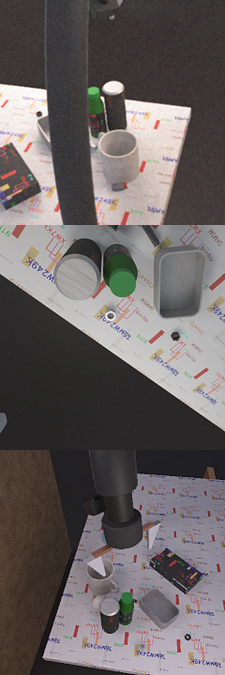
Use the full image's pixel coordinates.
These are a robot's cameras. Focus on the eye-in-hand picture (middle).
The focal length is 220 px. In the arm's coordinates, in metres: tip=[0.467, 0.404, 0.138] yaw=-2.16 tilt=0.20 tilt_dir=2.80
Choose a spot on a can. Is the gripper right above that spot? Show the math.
Can: at (79, 270)
Where the gripper would land: (109, 285)
Offset right in the picture ≈ -0.033 m
Offset up in the picture ≈ 0.024 m
Picture right, in the arm's axes = (cos(yaw), sin(yaw)) = (cos(-2.16), sin(-2.16)) = (-0.556, -0.831)
Picture up, in the arm's axes = (-sin(yaw), cos(yaw)) = (0.831, -0.556)
Move = offset right × picture right + offset up × picture up = -0.033 × (-0.556, -0.831) + 0.024 × (0.831, -0.556) = (0.038, 0.014) m
New position = tip + move = (0.467, 0.404) + (0.038, 0.014) = (0.505, 0.418) m
Distance to move = √(0.038² + 0.014²) = 0.040 m
Lined up (within 0.02 m)? 0.040 ≥ 0.02, so no
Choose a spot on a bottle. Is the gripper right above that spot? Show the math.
Bottle: at (119, 270)
Where the gripper would land: (109, 285)
Offset right in the picture ≈ 0.011 m
Offset up in the picture ≈ 0.023 m
Picture right, in the arm's axes = (cos(yaw), sin(yaw)) = (cos(-2.16), sin(-2.16)) = (-0.556, -0.831)
Picture up, in the arm's axes = (-sin(yaw), cos(yaw)) = (0.831, -0.556)
Move = offset right × picture right + offset up × picture up = 0.011 × (-0.556, -0.831) + 0.023 × (0.831, -0.556) = (0.013, -0.022) m
New position = tip + move = (0.467, 0.404) + (0.013, -0.022) = (0.480, 0.382) m
Distance to move = √(0.013² + (-0.022)²) = 0.026 m
Lined up (within 0.02 m)? 0.026 ≥ 0.02, so no
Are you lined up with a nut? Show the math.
Nut: at (109, 311)
Where the gripper would land: (109, 285)
Offset right in the picture ≈ -0.001 m
Offset up in the picture ≈ -0.083 m
Picture right, in the arm's axes = (cos(yaw), sin(yaw)) = (cos(-2.16), sin(-2.16)) = (-0.556, -0.831)
Picture up, in the arm's axes = (-sin(yaw), cos(yaw)) = (0.831, -0.556)
Move = offset right × picture right + offset up × picture up = -0.001 × (-0.556, -0.831) + (-0.083) × (0.831, -0.556) = (-0.068, 0.047) m
New position = tip + move = (0.467, 0.404) + (-0.068, 0.047) = (0.399, 0.451) m
Distance to move = √((-0.068)² + 0.047²) = 0.083 m
Lined up (within 0.02 m)? 0.083 ≥ 0.02, so no
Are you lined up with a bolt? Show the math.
Bolt: at (151, 235)
Where the gripper would land: (109, 285)
Offset right in the picture ≈ 0.067 m
Offset up in the picture ≈ 0.044 m
Picture right, in the arm's axes = (cos(yaw), sin(yaw)) = (cos(-2.16), sin(-2.16)) = (-0.556, -0.831)
Picture up, in the arm's axes = (-sin(yaw), cos(yaw)) = (0.831, -0.556)
Move = offset right × picture right + offset up × picture up = 0.067 × (-0.556, -0.831) + 0.044 × (0.831, -0.556) = (-0.001, -0.080) m
New position = tip + move = (0.467, 0.404) + (-0.001, -0.080) = (0.466, 0.324) m
Distance to move = √((-0.001)² + (-0.080)²) = 0.080 m
Lined up (within 0.02 m)? 0.080 ≥ 0.02, so no
